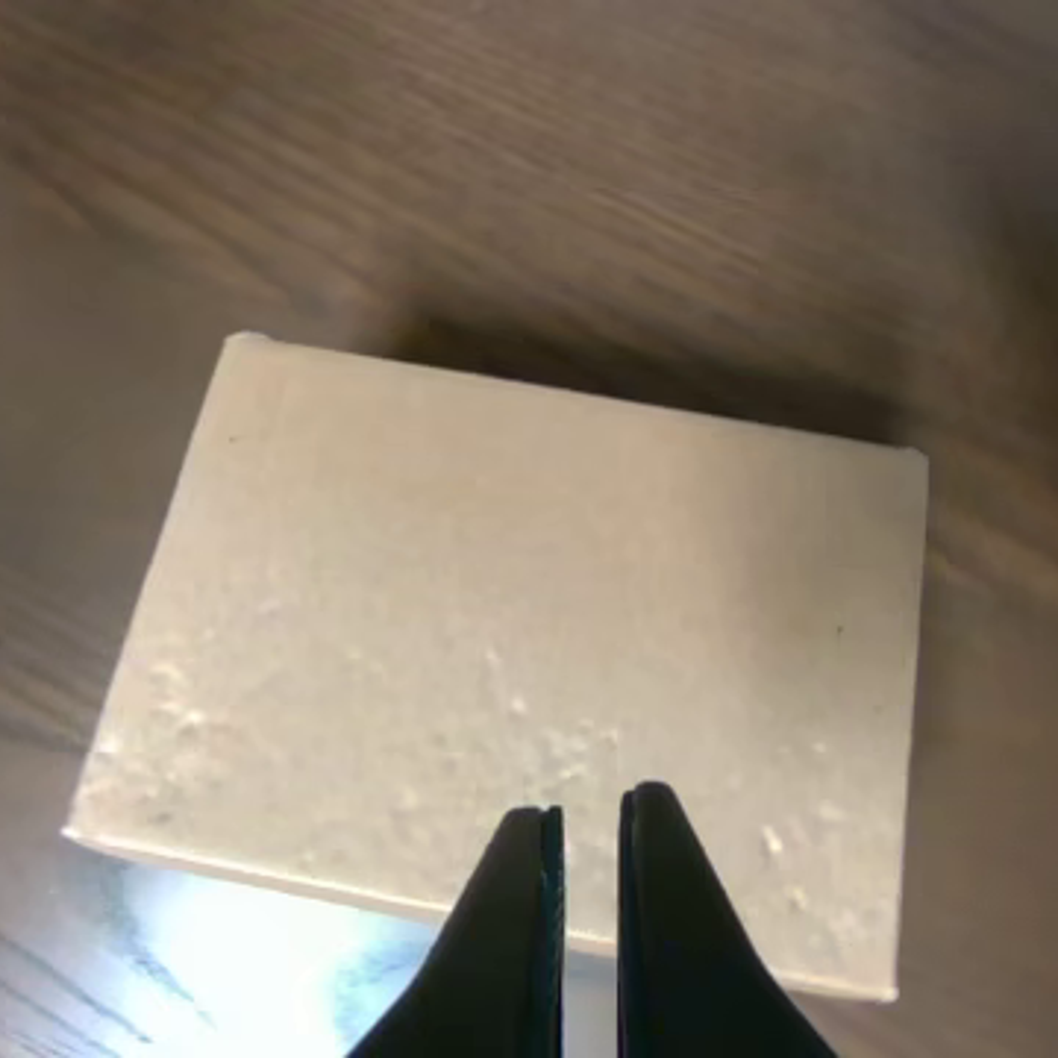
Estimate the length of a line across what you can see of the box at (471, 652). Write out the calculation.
Physical size ≈ 20.0 cm
Opposite edges: (141, 594), (908, 730)
Apparent size = √((908 - 141)² + (730 - 594)²) = 779 px
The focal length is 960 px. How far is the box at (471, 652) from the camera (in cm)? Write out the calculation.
Distance from the camera = focal length × physical size / apparent size = 960 × 20.0 / 779 = 24.6 cm
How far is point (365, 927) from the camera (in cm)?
34.1
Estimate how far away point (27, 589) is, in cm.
35.8
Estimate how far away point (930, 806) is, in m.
0.343
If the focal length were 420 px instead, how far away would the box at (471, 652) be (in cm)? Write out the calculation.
Distance from the camera = focal length × physical size / apparent size = 420 × 20.0 / 779 = 10.8 cm
